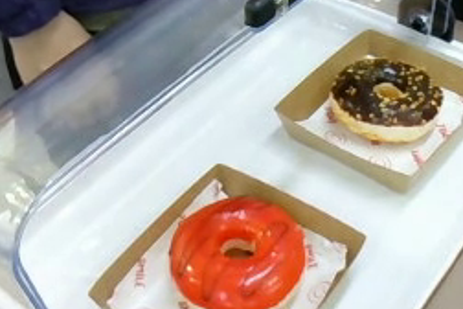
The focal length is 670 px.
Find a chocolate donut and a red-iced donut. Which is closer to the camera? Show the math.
Chocolate donut: at (384, 100), depth ≈ 54.4 cm
Red-iced donut: at (237, 252), depth ≈ 44.9 cm
Depths: 44.9 < 54.4
Closer: red-iced donut
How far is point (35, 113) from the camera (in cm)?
32.4
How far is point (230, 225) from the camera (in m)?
0.44
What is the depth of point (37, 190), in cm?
28.9
